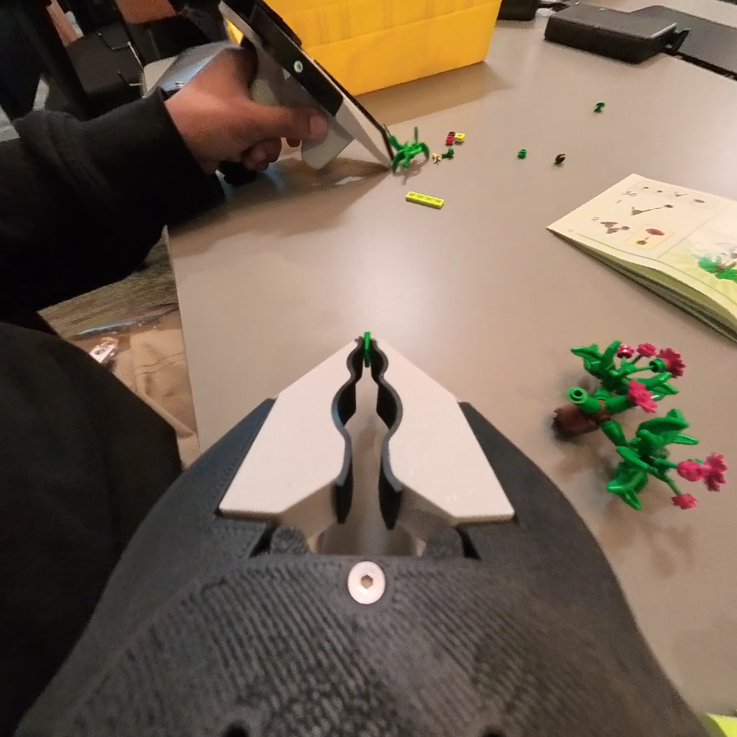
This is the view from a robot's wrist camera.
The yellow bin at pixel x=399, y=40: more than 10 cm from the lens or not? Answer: Yes
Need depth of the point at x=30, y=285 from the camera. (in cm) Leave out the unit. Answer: 25
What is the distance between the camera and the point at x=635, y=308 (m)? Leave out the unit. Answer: 0.20
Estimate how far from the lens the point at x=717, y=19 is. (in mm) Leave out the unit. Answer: 392
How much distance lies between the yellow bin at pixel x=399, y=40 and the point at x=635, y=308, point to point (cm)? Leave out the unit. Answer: 37
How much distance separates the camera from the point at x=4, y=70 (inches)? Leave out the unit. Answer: 26
